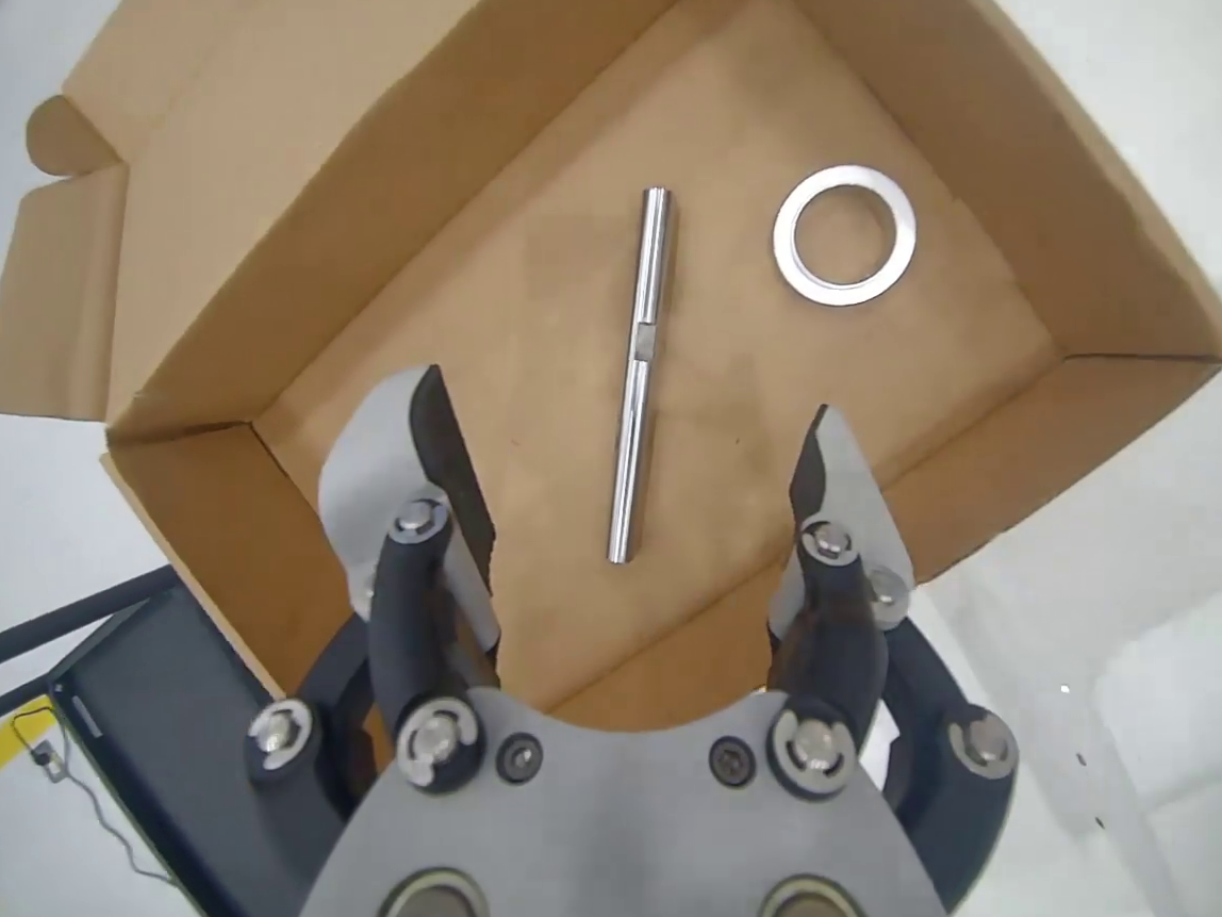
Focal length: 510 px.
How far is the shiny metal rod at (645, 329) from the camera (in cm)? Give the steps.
Physical size ≈ 15.3 cm
Edges: (621, 562), (661, 187)
Size in the image = √((661 - 621)² + (562 - 187)²) = 377 px
Distance from the camera = focal length × physical size / size in the image = 510 × 15.3 / 377 = 20.7 cm
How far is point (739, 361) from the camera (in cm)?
21.2
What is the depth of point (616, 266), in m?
0.215
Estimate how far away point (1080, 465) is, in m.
0.136
